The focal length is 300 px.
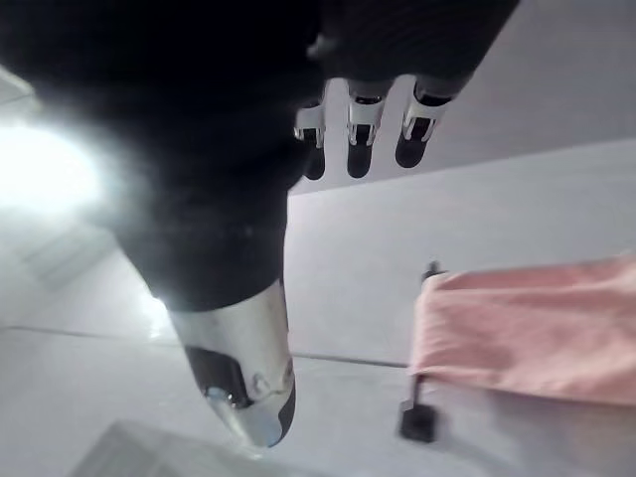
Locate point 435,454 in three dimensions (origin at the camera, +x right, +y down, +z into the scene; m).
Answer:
(0.234, 0.379, 0.550)

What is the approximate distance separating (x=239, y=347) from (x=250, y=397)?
0.02 m

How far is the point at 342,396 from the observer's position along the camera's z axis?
723 mm

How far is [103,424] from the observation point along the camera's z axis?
3.018 feet

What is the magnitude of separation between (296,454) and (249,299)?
73.0 centimetres

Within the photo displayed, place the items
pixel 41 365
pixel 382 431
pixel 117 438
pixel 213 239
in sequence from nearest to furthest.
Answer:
pixel 213 239 < pixel 382 431 < pixel 117 438 < pixel 41 365

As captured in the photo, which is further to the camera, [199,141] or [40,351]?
[40,351]

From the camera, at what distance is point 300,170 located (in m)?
0.06

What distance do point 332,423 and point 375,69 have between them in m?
0.75

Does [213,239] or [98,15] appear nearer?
[98,15]

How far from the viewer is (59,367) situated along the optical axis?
1226 millimetres

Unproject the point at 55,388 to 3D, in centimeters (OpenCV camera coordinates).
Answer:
(-96.5, 52.9, 113.0)

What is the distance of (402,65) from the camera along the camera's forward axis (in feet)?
0.22

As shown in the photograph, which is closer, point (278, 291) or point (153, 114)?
point (153, 114)

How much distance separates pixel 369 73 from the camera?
6.8cm

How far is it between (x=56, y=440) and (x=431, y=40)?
136.4cm

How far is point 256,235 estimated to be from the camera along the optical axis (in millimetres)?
63

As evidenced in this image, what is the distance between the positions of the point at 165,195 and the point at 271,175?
2.0 centimetres

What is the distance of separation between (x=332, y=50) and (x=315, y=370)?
2.722 feet

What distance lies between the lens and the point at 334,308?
979 mm

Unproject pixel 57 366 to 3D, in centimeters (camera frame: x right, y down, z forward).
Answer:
(-104.7, 48.7, 123.9)

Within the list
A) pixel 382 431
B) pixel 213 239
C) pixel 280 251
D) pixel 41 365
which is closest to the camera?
pixel 213 239

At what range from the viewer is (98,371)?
1.12m
